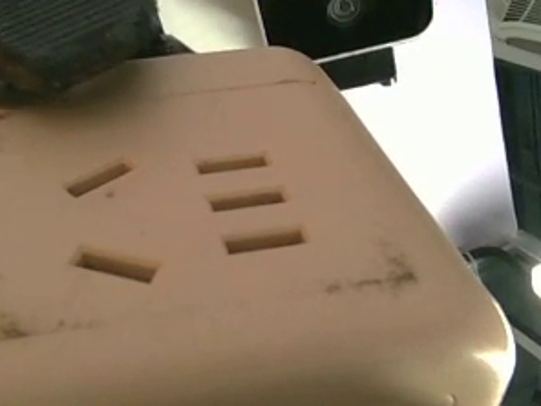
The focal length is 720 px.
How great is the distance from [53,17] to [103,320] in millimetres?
44

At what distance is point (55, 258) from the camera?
0.230ft

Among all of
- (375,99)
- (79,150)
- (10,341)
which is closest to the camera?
(10,341)

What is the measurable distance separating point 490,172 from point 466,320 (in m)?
0.859

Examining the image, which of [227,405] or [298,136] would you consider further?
[298,136]

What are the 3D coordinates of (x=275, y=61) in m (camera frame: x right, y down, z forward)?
(0.001, -0.021, 0.108)

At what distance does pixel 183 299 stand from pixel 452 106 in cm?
81.7

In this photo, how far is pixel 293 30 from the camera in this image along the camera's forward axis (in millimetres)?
184

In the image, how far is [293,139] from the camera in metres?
0.090

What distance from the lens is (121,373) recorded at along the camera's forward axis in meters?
0.060

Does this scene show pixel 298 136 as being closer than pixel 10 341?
No

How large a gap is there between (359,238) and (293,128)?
0.022 metres

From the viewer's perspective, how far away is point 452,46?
82.3 centimetres

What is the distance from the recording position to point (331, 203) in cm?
8.0

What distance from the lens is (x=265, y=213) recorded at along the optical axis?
0.078 m

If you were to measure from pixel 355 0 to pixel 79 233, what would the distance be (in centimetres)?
12.8

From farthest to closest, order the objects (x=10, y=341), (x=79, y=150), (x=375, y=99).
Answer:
(x=375, y=99), (x=79, y=150), (x=10, y=341)

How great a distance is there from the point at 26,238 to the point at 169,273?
16mm

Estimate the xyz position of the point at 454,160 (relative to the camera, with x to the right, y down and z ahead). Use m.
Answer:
(0.214, -0.051, 0.867)

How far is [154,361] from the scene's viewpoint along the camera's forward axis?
6.1 cm

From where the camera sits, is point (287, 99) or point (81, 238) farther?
point (287, 99)

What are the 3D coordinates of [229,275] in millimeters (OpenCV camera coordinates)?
(-4, 7, 70)

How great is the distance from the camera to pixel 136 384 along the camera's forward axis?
2.36 inches
